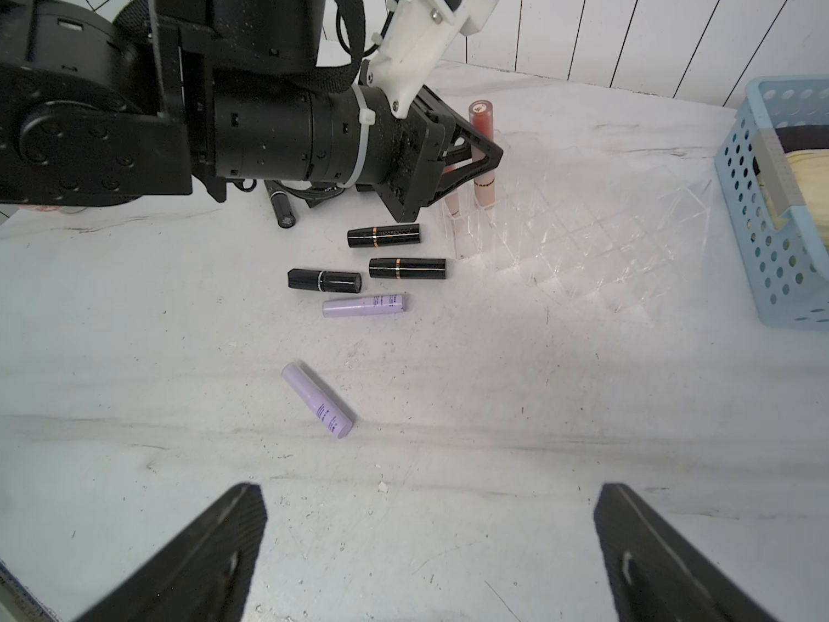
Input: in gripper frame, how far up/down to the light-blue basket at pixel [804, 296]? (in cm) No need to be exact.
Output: Down 4 cm
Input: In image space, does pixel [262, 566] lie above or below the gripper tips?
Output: Below
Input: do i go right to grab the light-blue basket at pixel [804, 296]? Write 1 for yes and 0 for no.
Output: 1
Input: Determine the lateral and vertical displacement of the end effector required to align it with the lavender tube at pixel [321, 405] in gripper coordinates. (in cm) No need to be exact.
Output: Left 10 cm; down 14 cm
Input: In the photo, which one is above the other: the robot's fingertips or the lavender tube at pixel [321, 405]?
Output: The lavender tube at pixel [321, 405]
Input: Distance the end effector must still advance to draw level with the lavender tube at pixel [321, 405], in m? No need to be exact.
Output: About 0.18 m
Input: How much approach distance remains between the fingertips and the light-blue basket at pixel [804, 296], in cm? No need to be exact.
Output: About 18 cm
